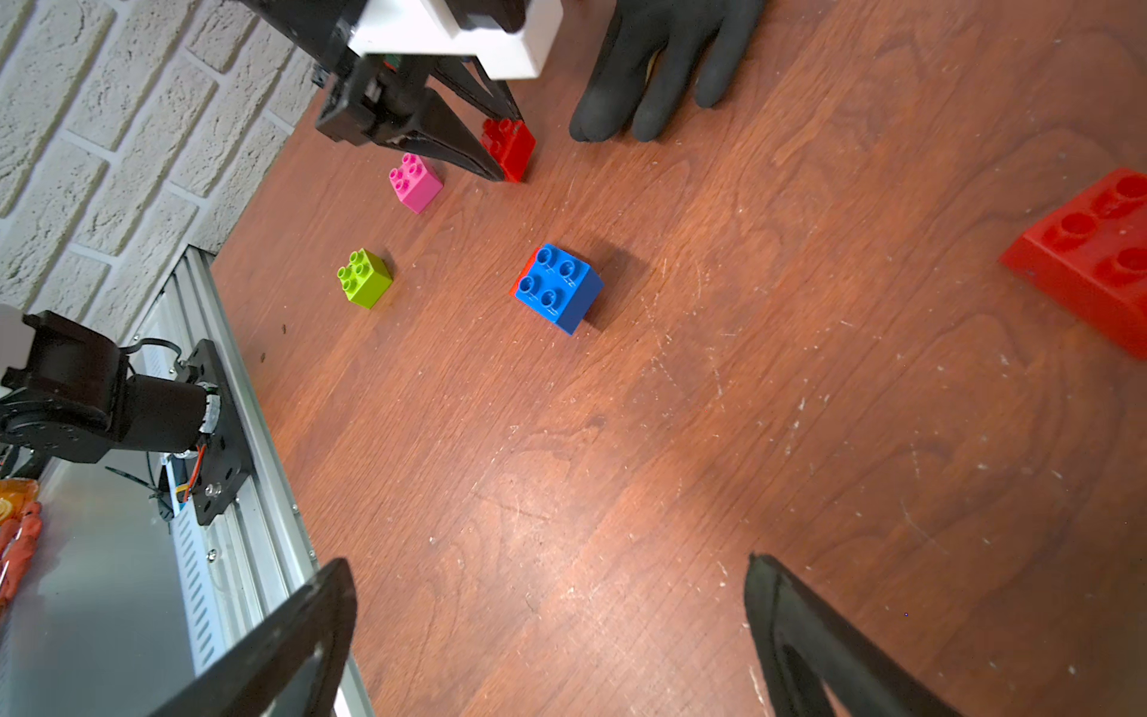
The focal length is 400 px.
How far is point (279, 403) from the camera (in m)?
0.359
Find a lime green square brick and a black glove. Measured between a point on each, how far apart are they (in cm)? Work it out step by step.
Lime green square brick: pixel (364, 277), depth ≈ 31.1 cm
Black glove: pixel (678, 25), depth ≈ 22.7 cm
Gap across the image ≈ 24.7 cm
Depth gap = 31.1 − 22.7 = 8.4 cm
Distance = √(gap across the image² + depth gap²) = √(24.7² + 8.4²) = 26.1 cm
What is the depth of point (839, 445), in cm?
15.9
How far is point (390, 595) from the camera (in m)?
0.248
